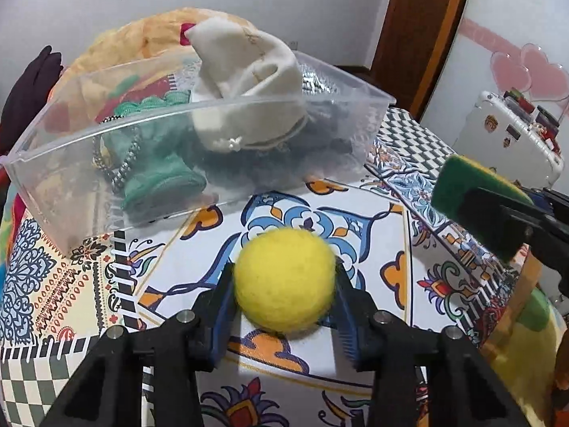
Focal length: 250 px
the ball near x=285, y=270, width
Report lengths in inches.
1.8 inches
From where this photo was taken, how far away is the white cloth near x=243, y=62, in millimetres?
136 millimetres
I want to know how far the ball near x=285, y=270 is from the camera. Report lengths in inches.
3.9 inches
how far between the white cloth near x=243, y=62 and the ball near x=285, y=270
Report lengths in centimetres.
12.7 centimetres
